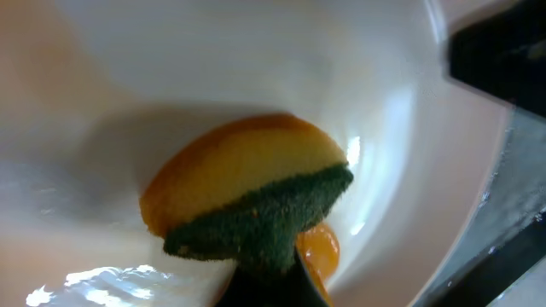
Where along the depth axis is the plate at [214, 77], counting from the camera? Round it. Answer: 8 centimetres
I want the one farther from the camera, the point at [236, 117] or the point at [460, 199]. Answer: the point at [460, 199]
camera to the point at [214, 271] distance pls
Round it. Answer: 10 centimetres
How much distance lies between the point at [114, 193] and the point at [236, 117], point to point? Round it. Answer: 4 centimetres
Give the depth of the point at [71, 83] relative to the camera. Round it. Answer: 6 centimetres
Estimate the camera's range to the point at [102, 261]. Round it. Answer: 8 centimetres
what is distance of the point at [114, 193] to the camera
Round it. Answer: 8 centimetres
